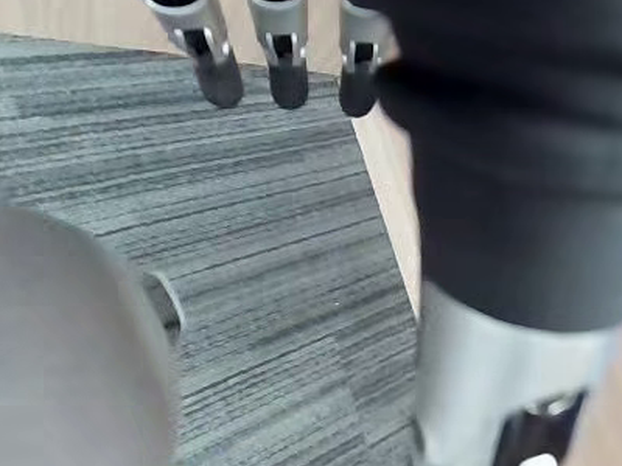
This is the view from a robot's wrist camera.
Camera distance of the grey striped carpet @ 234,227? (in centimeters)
51.4 cm.
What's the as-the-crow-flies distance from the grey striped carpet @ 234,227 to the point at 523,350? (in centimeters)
47.3 cm.
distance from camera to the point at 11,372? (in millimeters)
72 mm.
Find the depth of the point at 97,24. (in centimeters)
39.2 cm.
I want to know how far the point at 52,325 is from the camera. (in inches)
3.0 in.
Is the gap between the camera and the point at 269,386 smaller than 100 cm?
Yes.
